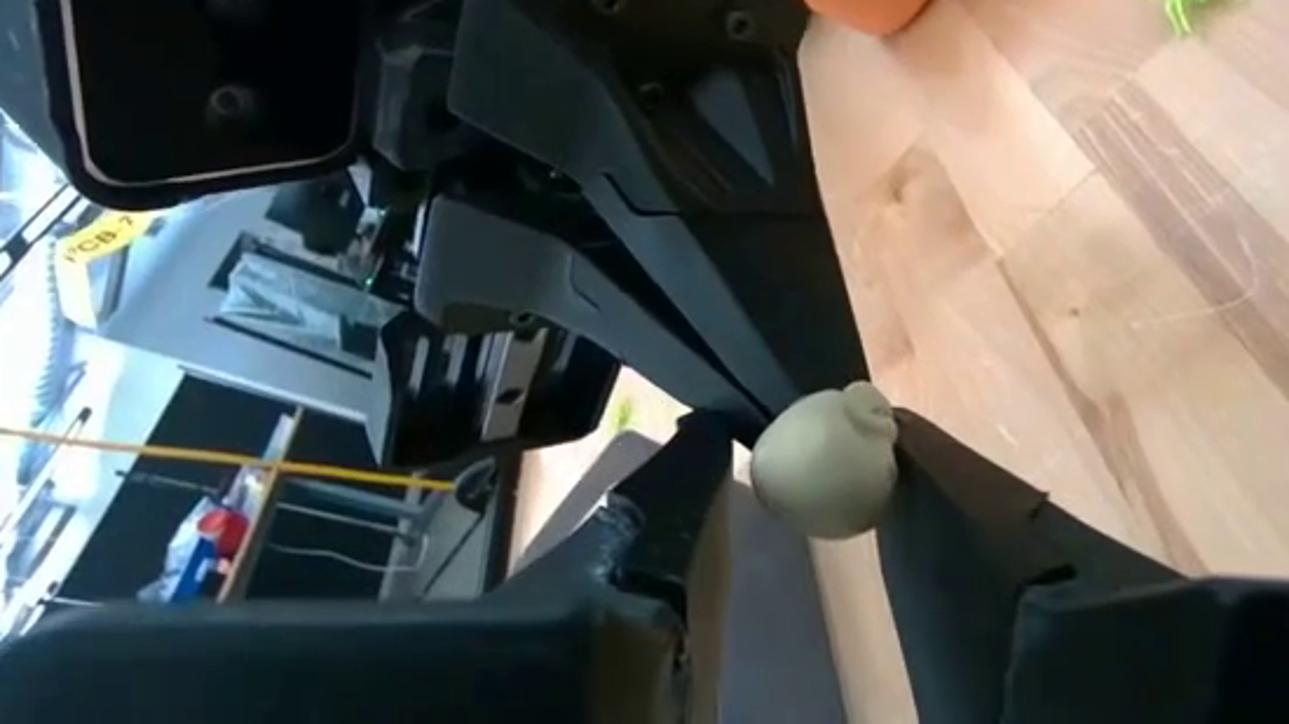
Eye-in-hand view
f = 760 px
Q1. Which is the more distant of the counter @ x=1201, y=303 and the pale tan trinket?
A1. The counter

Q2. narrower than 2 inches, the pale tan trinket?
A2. Yes

